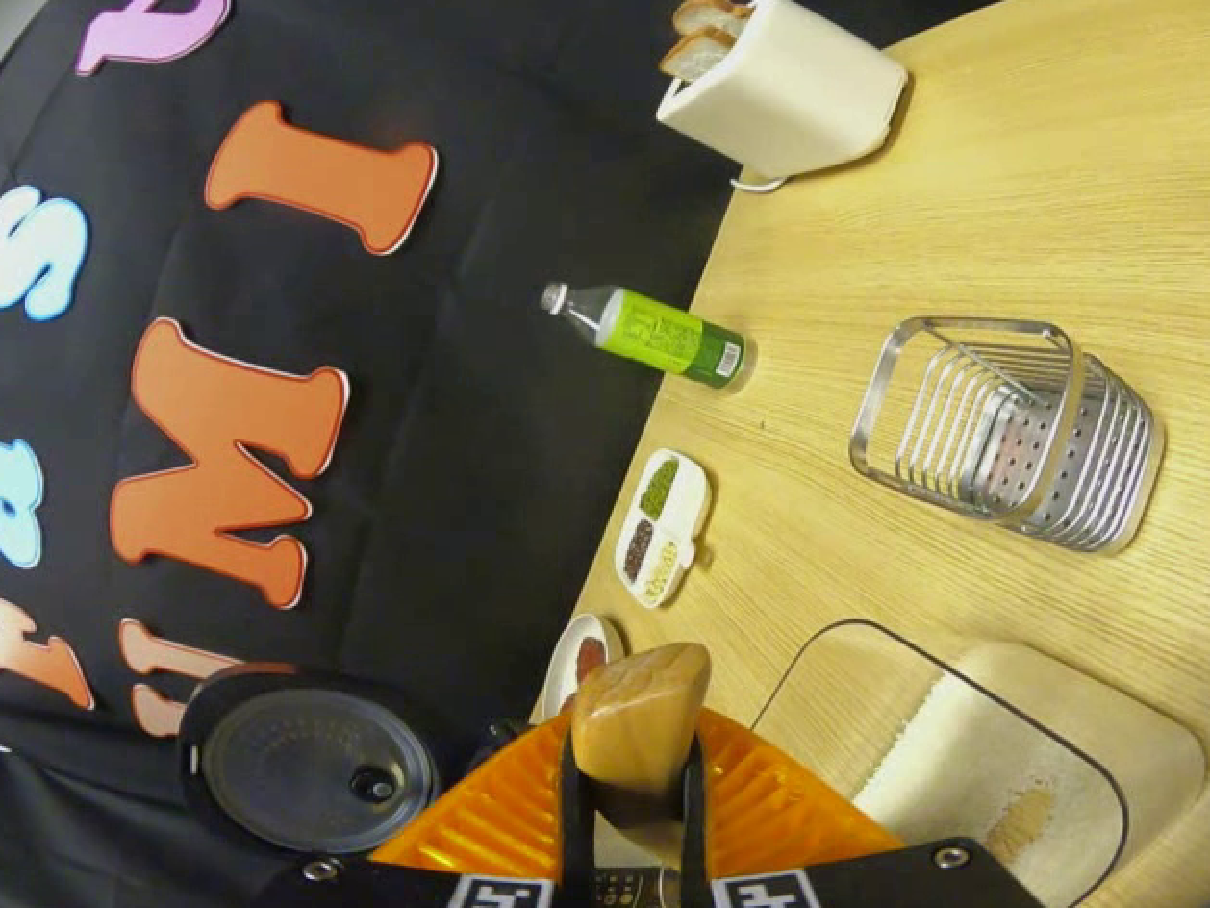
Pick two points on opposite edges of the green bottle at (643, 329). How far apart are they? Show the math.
Actual span ≈ 20.0 cm
Endpoints: (543, 296), (744, 363)
Span in the image = sqrt((744 - 543)^2 + (363 - 296)^2) = 212 px
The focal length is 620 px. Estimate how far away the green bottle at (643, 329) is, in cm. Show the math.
Distance = focal length * actual span / span in the image = 620 * 20.0 / 212 = 58.5 cm
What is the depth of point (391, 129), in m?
0.663
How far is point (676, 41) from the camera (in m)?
0.718
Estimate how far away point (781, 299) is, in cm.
56.3
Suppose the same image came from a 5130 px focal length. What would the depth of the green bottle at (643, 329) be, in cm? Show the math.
Distance = focal length * actual span / span in the image = 5130 * 20.0 / 212 = 484.0 cm
